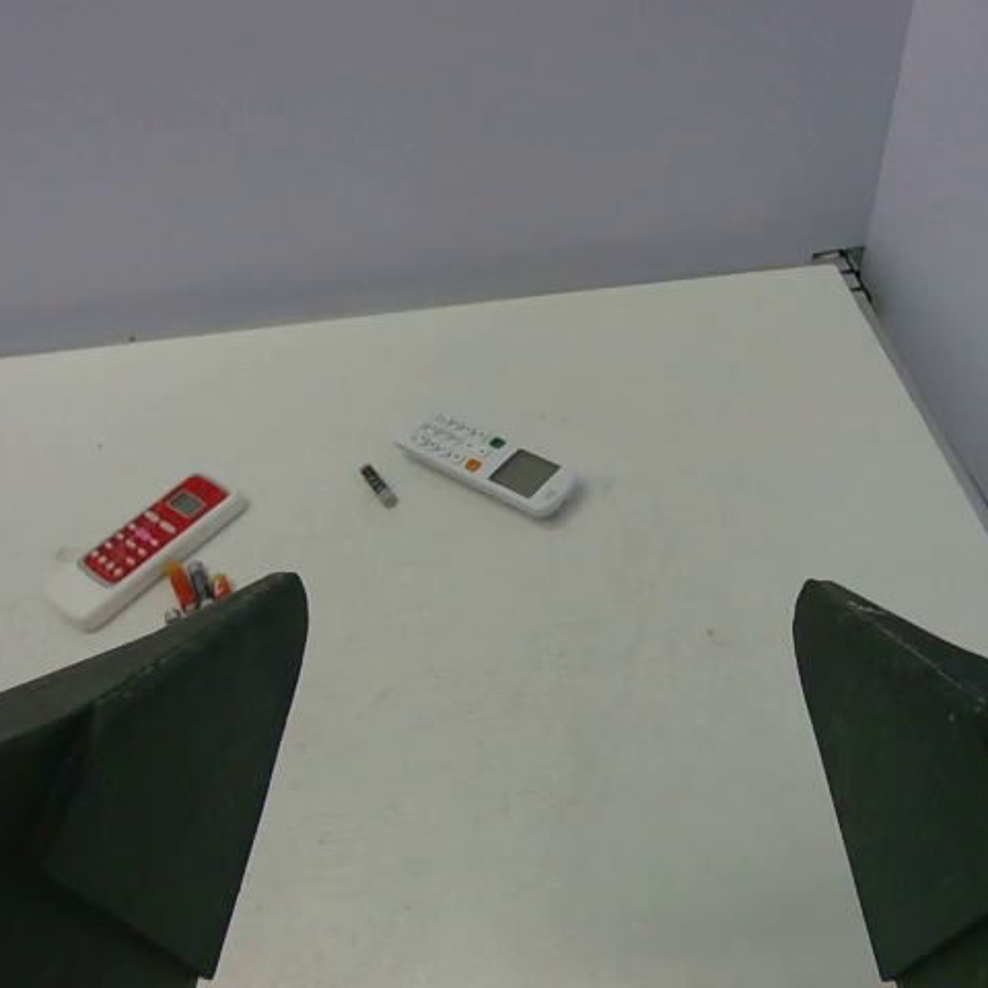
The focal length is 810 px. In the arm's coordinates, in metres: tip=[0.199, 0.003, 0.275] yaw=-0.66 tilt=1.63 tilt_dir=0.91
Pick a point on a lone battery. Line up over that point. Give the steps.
Lone battery: at (379, 484)
Going straight down, the gripper lands at: (621, 977)
Error right in the picture ≈ -0.155 m
Error up in the picture ≈ 0.307 m
Picture right, in the arm's axes = (cos(yaw), sin(yaw)) = (cos(-0.66), sin(-0.66)) = (0.790, -0.613)
Picture up, in the arm's axes = (-sin(yaw), cos(yaw)) = (0.613, 0.790)
Move = error right * picture right + error up * picture up = -0.155 * (0.790, -0.613) + 0.307 * (0.613, 0.790) = (0.066, 0.338) m
New position = tip + move = (0.199, 0.003) + (0.066, 0.338) = (0.265, 0.341) m
Distance to move = sqrt(0.066^2 + 0.338^2) = 0.344 m
Lined up already (within 0.02 m)? 0.344 >= 0.02, so no
